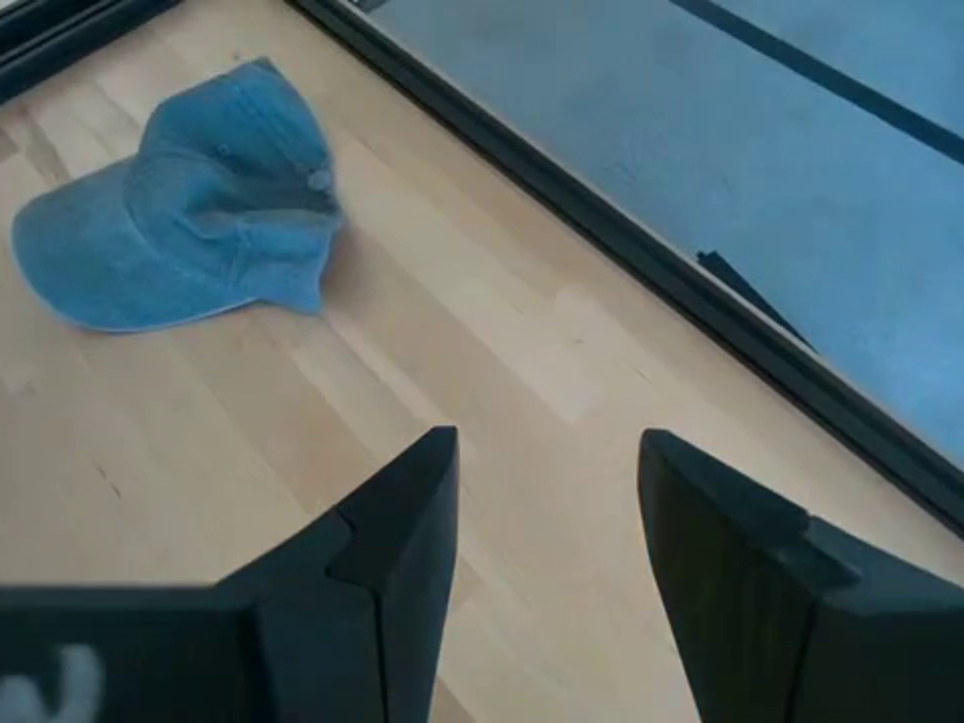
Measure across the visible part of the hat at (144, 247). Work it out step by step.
Real size ~ 20.2 cm
Edge pixels: (41, 294), (331, 164)
Apparent size = sqrt((331 - 41)**2 + (294 - 164)**2) = 318 px
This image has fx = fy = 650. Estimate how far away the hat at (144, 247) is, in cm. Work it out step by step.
Distance = focal length * real size / apparent size = 650 * 20.2 / 318 = 41.3 cm
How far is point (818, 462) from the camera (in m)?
0.359
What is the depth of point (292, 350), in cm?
40.6
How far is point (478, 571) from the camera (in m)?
0.343
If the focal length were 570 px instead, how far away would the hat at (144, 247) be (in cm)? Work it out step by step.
Distance = focal length * real size / apparent size = 570 * 20.2 / 318 = 36.2 cm
